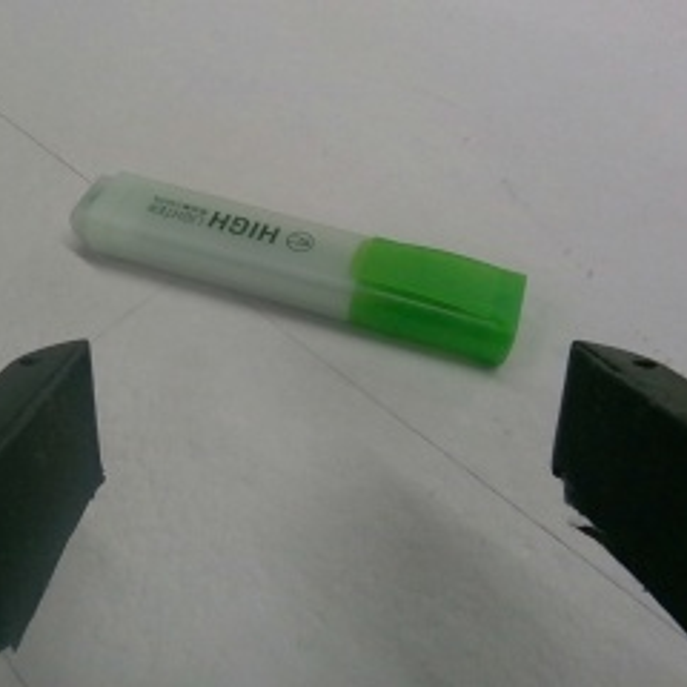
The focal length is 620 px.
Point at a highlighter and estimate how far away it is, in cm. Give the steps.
Pixel: (296, 264)
Edge pixels: (82, 197), (519, 325)
Size in the image = sqrt((519 - 82)**2 + (325 - 197)**2) = 455 px
Actual size ~ 11.8 cm
Distance from the camera = focal length * actual size / size in the image = 620 * 11.8 / 455 = 16.1 cm
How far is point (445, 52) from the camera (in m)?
0.230
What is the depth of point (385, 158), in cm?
19.7
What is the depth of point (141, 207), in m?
0.167
